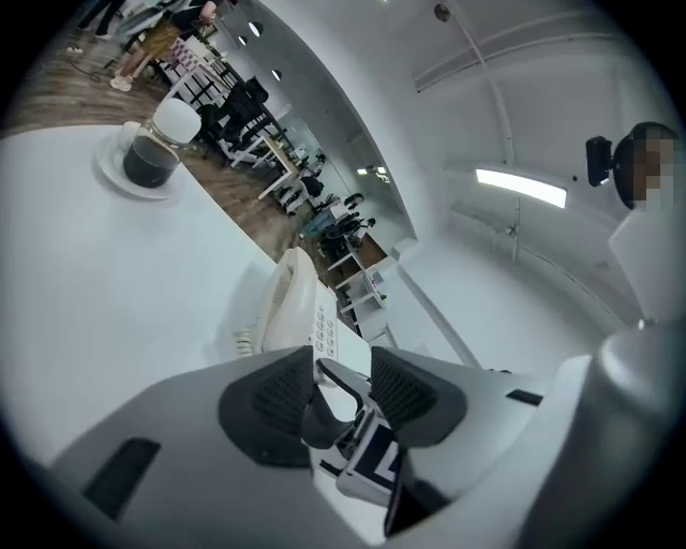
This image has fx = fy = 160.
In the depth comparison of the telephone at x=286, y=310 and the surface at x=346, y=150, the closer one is the telephone at x=286, y=310.
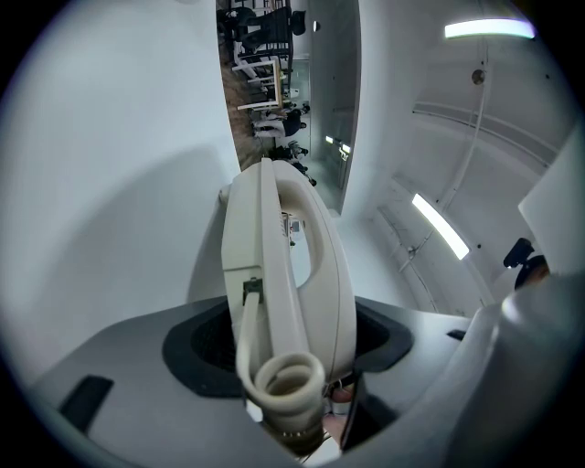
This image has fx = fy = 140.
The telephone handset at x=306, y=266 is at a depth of 9 feet.
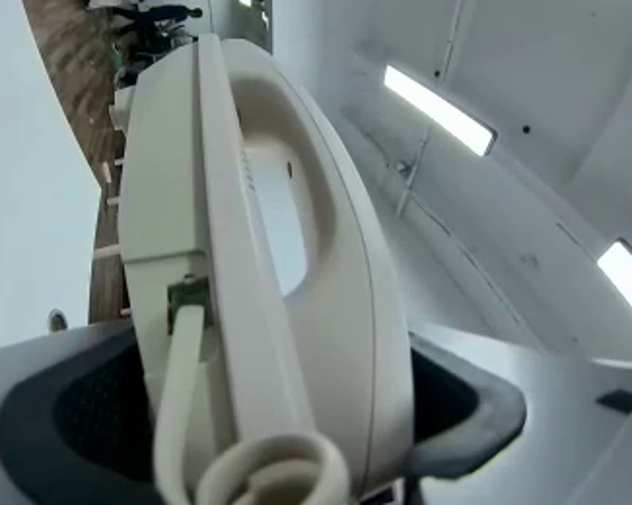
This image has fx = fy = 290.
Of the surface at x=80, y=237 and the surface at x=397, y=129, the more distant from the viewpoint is the surface at x=397, y=129.
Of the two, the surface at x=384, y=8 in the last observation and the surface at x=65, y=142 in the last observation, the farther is the surface at x=384, y=8 in the last observation.
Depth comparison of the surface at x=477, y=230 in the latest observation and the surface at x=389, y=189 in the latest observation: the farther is the surface at x=389, y=189 in the latest observation.
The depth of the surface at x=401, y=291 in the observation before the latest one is 7 feet.
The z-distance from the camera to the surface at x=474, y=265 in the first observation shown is 7 feet.
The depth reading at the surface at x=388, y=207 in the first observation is 17 feet.
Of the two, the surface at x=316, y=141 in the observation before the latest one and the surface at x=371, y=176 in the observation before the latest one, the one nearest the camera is the surface at x=371, y=176 in the observation before the latest one.
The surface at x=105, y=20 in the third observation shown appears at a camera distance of 8 feet.
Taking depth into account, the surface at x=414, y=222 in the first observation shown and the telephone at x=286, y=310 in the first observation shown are 11 feet apart.
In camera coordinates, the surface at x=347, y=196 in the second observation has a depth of 10 feet.
